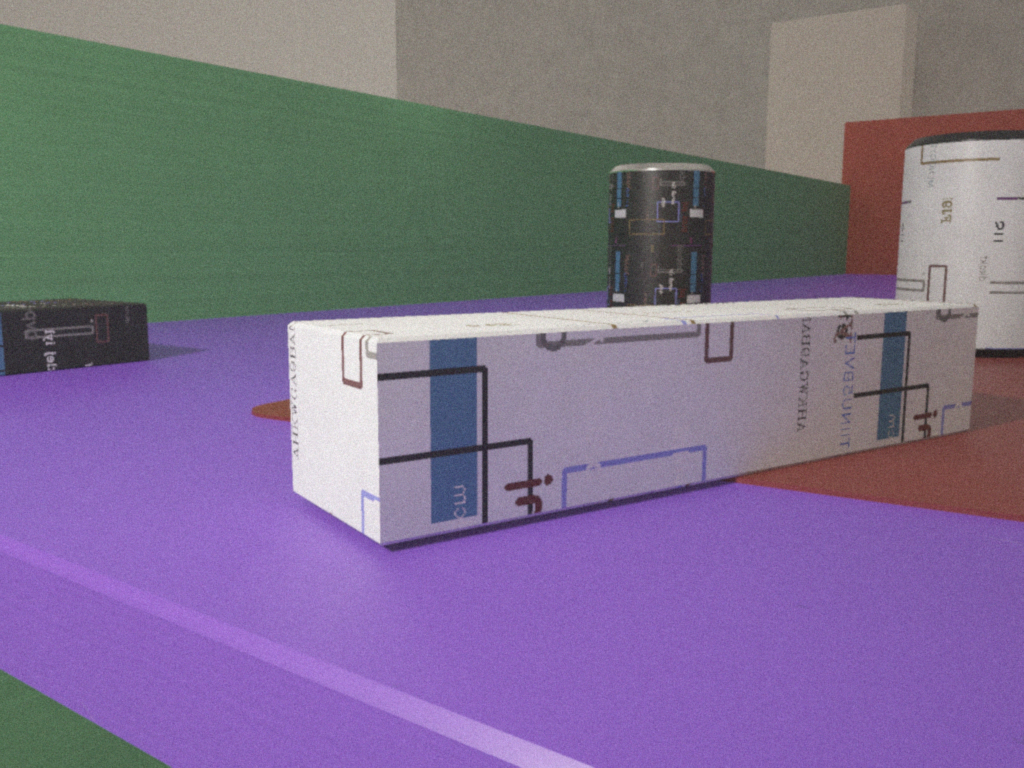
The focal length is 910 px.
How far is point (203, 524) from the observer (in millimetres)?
182

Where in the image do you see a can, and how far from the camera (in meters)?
[660, 234], 0.615 meters

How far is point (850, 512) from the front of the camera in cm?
19.2

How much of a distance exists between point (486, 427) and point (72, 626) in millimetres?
80

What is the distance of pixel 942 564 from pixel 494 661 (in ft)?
0.286

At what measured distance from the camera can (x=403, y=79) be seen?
5267 mm

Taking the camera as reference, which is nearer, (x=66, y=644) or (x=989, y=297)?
(x=66, y=644)

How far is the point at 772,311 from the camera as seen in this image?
230 mm

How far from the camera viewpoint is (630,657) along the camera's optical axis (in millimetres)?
123

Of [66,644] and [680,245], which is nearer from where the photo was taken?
[66,644]

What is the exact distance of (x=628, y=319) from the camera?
0.202 m

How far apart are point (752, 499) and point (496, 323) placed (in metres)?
0.069

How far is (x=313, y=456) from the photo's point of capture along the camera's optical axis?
0.615 ft

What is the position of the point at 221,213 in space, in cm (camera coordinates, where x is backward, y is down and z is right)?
(-70.1, -13.1, -22.3)

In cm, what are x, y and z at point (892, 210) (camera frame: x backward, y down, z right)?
(-192.1, -36.5, 80.1)

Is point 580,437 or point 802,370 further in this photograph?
point 802,370

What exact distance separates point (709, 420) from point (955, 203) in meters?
0.311

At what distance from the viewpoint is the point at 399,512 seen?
16.5 centimetres
